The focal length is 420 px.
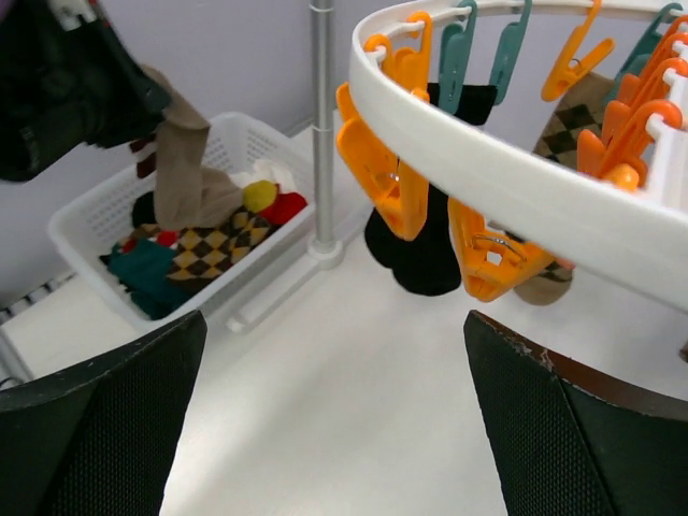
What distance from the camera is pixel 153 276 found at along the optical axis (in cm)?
56.1

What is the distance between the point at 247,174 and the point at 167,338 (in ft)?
2.18

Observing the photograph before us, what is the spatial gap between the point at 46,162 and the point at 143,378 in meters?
0.23

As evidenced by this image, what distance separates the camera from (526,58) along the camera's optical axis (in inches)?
23.23

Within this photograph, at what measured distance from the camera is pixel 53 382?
8.5 cm

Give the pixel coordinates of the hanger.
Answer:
(516, 183)

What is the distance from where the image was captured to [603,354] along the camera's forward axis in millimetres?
578

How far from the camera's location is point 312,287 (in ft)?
2.09

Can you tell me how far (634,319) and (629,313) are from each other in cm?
1.1

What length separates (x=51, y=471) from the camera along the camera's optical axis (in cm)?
7.0

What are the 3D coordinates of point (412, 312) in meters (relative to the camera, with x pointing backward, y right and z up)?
(-0.614, 0.099, -0.074)

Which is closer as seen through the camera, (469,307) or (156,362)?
(156,362)

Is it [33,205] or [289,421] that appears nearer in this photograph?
[289,421]

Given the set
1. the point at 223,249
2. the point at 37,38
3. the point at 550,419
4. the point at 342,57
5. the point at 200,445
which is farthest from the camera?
the point at 342,57

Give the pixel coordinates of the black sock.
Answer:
[425,247]

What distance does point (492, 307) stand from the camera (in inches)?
24.37

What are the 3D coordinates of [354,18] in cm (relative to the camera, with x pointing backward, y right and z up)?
(-76.0, 1.9, 44.2)

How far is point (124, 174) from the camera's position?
62.1cm
